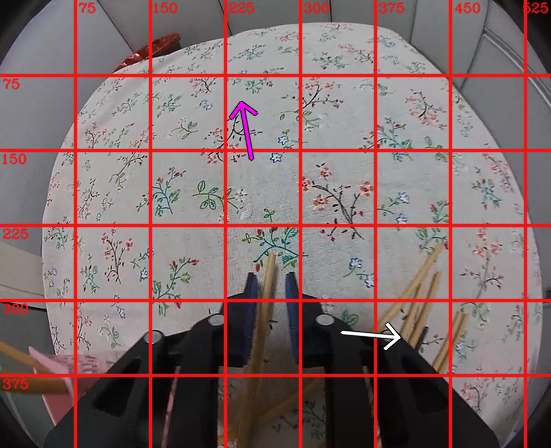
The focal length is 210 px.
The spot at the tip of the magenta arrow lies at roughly eighteen centimetres from the camera.
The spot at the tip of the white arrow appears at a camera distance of six centimetres.
